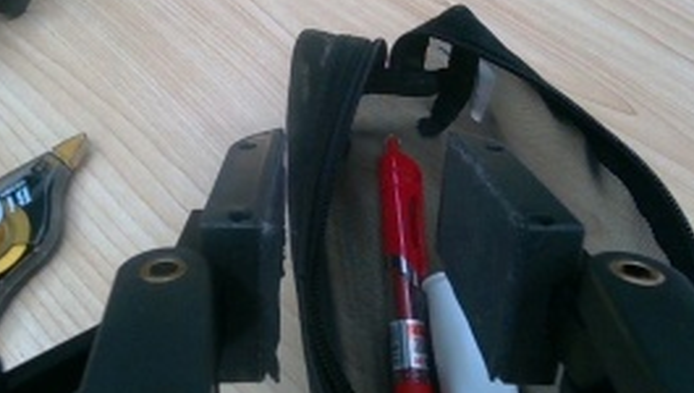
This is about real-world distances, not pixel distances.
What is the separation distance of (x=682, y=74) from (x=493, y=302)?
0.779 ft

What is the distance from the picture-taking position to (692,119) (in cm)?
25.6

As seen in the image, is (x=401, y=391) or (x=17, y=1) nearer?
(x=401, y=391)

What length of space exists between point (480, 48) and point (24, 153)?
181 mm

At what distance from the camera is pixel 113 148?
227 millimetres

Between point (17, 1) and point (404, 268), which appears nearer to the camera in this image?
point (404, 268)

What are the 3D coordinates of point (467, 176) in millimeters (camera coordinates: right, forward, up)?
(20, 99, 4)

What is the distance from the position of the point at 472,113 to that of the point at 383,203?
0.049 meters

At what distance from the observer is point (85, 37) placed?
25.7cm

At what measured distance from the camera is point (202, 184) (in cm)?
22.2

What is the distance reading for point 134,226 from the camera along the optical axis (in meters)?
0.211

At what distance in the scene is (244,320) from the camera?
0.083 m

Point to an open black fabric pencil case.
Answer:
[590, 166]

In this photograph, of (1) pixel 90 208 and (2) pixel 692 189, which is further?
(2) pixel 692 189

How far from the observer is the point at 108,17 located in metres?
0.265

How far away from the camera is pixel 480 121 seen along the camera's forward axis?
0.730ft

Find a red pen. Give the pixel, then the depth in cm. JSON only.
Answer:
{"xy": [407, 273], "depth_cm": 19.7}

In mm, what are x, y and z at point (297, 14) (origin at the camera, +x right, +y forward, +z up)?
(-25, 274, 90)

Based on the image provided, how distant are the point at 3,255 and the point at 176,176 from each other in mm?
67
